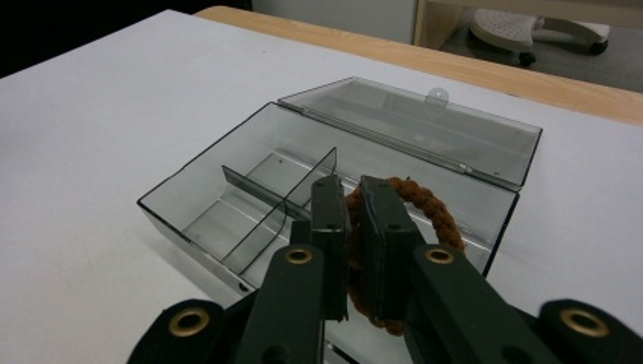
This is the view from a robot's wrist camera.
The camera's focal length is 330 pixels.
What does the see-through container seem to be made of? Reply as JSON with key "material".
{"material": "plastic"}
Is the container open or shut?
The container is open.
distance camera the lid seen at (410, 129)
about 28.4 cm
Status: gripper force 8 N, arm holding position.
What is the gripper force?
8 N
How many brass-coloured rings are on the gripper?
There are four brass-coloured rings on the gripper.
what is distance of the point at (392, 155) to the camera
about 21.7 cm
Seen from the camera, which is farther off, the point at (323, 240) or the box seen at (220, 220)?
the box seen at (220, 220)
